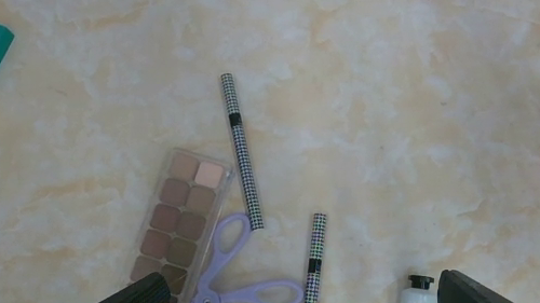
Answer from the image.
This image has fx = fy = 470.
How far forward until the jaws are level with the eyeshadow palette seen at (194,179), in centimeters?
17.6 centimeters
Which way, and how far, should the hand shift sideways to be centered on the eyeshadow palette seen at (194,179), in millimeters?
left: 83 millimeters
